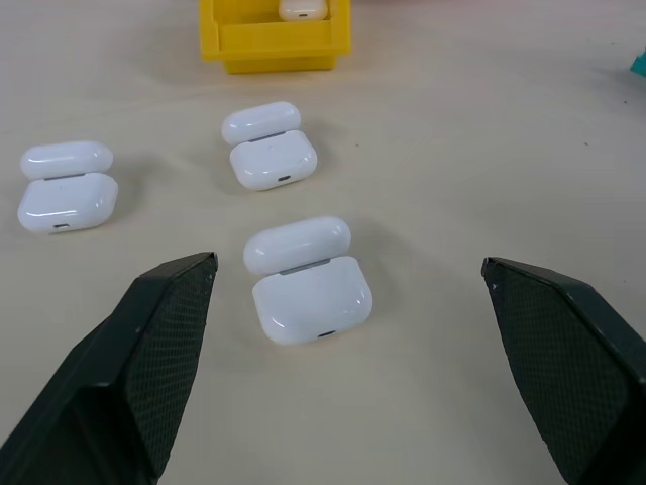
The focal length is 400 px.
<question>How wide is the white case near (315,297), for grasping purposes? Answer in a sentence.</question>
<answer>The estimated width of the white case near (315,297) is 0.052 meters.</answer>
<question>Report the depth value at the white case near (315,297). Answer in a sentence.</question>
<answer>In this image, the depth of the white case near (315,297) is roughly 0.182 meters.</answer>
